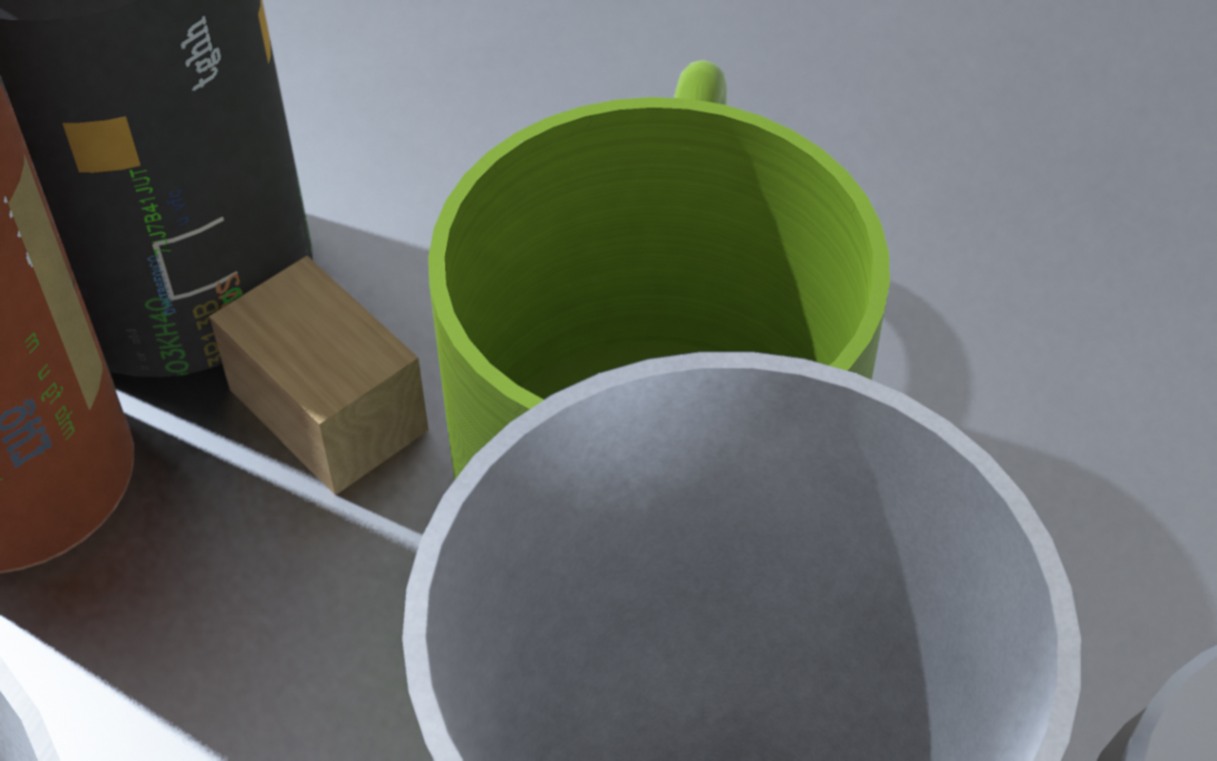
Depth estimate for the block at column 321, row 373, please.
about 369 mm
Depth estimate for the surface at column 677, row 401, please.
about 261 mm
Depth estimate for the surface at column 769, row 683, please.
about 309 mm
Depth estimate for the surface at column 417, row 739, please.
about 345 mm
Depth estimate for the surface at column 956, row 165, please.
about 444 mm
Depth estimate for the surface at column 35, row 373, please.
about 330 mm
distance from camera to the surface at column 746, row 461?
about 271 mm
